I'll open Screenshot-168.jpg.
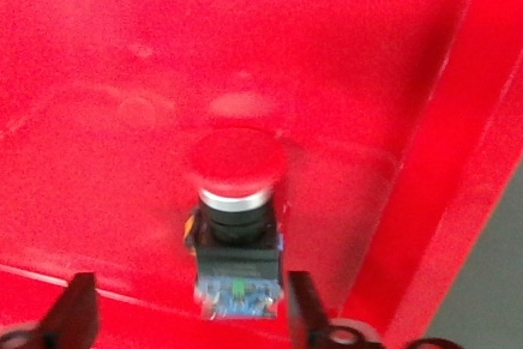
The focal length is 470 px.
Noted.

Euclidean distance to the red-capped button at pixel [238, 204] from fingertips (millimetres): 42
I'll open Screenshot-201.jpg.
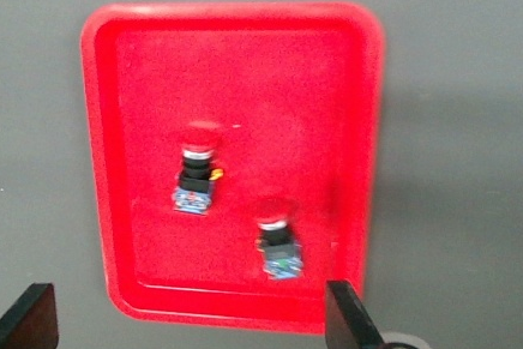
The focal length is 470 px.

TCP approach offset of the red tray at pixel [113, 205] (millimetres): 314
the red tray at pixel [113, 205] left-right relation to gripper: left
